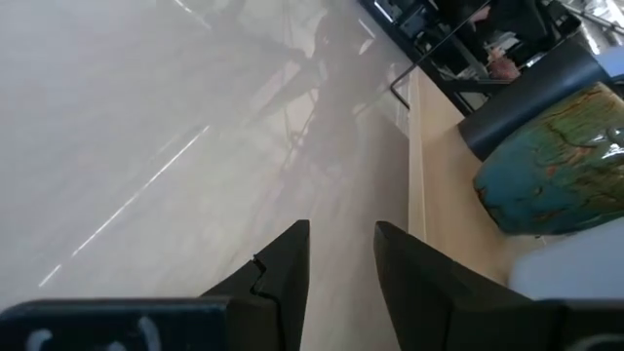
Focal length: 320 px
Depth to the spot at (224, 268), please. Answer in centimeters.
The spot at (224, 268) sits about 14.2 centimeters away.
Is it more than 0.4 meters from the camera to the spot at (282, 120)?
no
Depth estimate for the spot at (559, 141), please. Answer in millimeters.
Depth: 226 millimeters.
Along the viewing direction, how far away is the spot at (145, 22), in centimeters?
Somewhere near 18.8 centimeters.
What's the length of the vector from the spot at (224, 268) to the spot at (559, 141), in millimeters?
About 243 millimeters, straight-line.
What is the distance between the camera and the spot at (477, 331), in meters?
About 0.051 meters from the camera.
